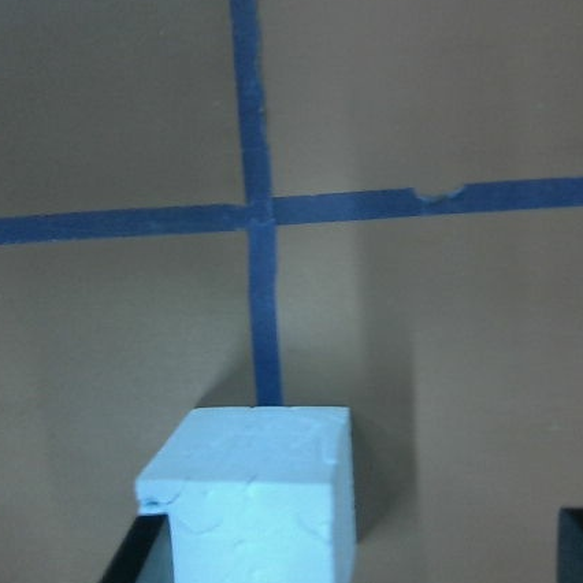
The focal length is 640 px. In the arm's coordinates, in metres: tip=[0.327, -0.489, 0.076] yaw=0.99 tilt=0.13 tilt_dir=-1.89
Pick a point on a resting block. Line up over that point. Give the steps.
Resting block: pixel (251, 485)
Where the gripper would land: (372, 420)
Offset right in the picture ≈ -0.033 m
Offset up in the picture ≈ -0.001 m
Picture right, in the arm's axes = (cos(yaw), sin(yaw)) = (cos(0.99), sin(0.99)) = (0.549, 0.836)
Picture up, in the arm's axes = (-sin(yaw), cos(yaw)) = (-0.836, 0.549)
Move = offset right × picture right + offset up × picture up = -0.033 × (0.549, 0.836) + (-0.001) × (-0.836, 0.549) = (-0.017, -0.028) m
Target = tip + move = (0.327, -0.489) + (-0.017, -0.028) = (0.310, -0.517) m
Length of the move = √((-0.017)² + (-0.028)²) = 0.033 m
Lined up before the move (within 0.02 m)? 0.033 ≥ 0.02, so no
